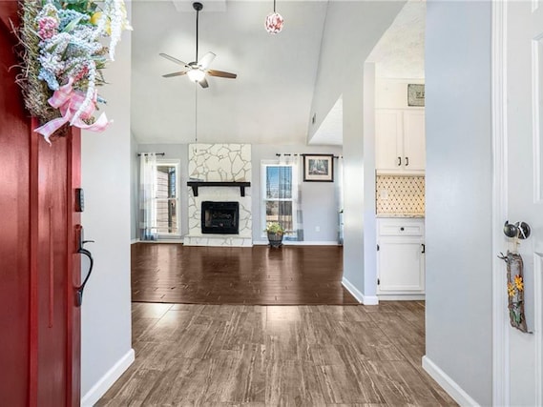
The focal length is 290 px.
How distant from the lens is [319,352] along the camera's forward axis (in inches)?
79.9

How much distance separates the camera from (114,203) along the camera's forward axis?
1.69 metres

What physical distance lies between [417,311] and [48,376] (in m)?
2.87

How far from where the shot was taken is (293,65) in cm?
576

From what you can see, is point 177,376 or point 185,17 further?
point 185,17

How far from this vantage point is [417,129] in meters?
3.35

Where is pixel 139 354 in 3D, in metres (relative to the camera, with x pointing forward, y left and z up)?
(2.01, 0.90, -1.04)

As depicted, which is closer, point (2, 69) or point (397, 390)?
point (2, 69)

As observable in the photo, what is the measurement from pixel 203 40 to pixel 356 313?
5.31 m

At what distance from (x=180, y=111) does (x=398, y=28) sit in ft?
17.8

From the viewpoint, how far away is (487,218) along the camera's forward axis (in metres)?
1.35

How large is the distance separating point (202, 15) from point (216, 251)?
4579 mm

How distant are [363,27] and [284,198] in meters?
4.73

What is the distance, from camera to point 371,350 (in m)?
2.05

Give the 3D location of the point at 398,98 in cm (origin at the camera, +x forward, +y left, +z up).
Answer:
(333, -146, 121)

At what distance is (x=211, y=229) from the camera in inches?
287

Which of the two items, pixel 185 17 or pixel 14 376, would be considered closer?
pixel 14 376

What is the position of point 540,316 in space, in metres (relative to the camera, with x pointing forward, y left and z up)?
(1.11, -1.04, -0.44)

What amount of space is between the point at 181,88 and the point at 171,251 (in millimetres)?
3544

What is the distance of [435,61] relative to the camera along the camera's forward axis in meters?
1.76

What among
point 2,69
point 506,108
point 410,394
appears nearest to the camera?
point 2,69

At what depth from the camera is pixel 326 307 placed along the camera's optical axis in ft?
9.57

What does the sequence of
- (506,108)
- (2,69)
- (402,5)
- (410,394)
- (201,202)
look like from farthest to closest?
(201,202), (402,5), (410,394), (506,108), (2,69)
